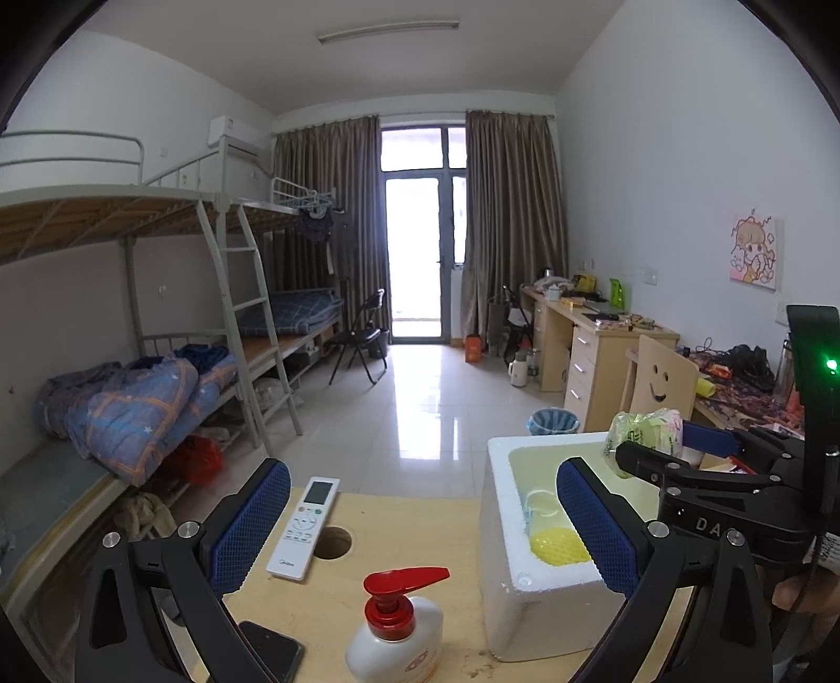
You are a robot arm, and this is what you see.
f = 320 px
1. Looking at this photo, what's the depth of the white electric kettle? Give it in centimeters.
257.5 cm
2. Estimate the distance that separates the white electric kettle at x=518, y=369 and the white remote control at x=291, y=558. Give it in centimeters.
246.0 cm
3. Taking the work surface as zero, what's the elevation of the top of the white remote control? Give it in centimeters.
2.0 cm
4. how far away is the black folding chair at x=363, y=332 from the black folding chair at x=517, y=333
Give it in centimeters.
141.1 cm
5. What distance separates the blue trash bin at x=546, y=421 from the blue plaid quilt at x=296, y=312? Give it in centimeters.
239.7 cm
